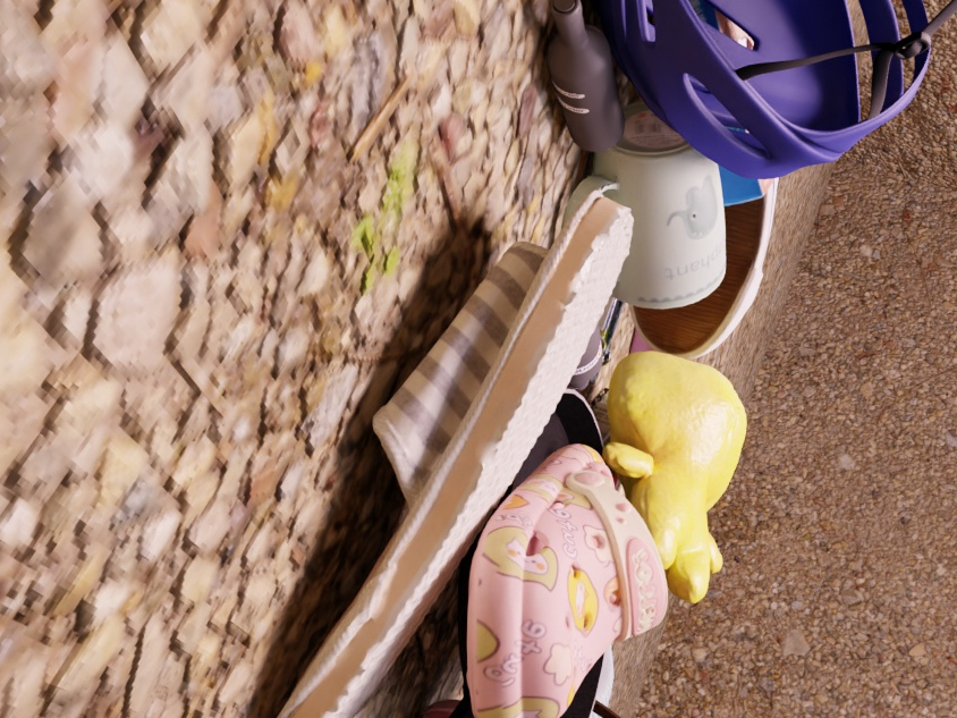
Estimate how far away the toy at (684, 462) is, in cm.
72.9
